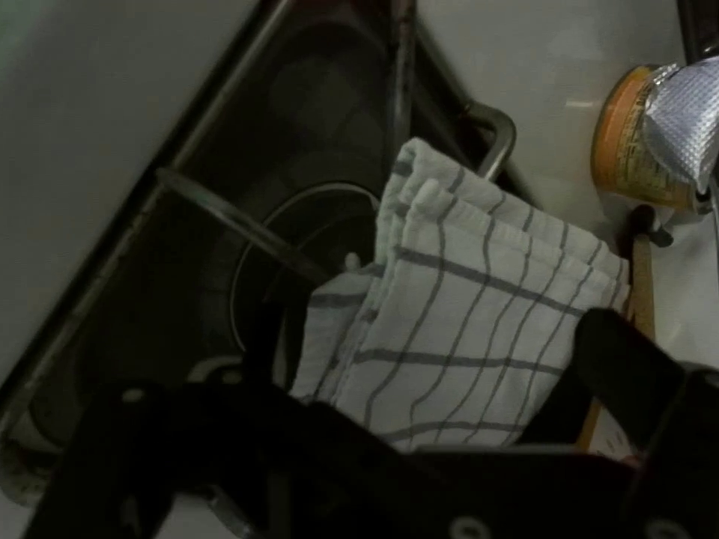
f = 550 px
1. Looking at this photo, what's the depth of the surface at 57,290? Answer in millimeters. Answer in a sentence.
From the viewpoint of this photo, the surface at 57,290 is 167 mm away.
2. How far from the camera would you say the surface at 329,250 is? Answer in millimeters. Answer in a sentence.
The distance from the camera to the surface at 329,250 is 251 mm.
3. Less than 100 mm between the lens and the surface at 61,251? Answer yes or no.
No.
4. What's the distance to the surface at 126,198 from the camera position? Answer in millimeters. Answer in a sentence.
The surface at 126,198 has a depth from the camera of 171 mm.
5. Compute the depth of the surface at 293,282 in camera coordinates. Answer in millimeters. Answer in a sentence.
By my estimate, the surface at 293,282 is 238 mm from the camera.
